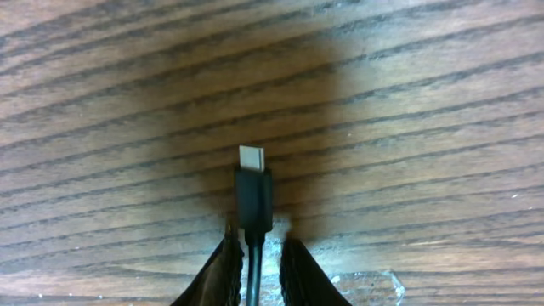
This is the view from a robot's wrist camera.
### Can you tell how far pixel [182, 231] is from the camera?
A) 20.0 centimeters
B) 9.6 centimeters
B

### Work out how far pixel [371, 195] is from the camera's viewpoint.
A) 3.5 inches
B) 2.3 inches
A

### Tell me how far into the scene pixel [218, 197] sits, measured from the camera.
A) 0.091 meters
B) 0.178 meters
A

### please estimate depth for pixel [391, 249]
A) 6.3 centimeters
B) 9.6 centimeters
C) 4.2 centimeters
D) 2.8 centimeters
B

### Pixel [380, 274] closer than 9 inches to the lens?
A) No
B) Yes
B

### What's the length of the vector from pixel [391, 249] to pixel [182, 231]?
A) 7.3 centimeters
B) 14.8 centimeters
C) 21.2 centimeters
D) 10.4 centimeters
A

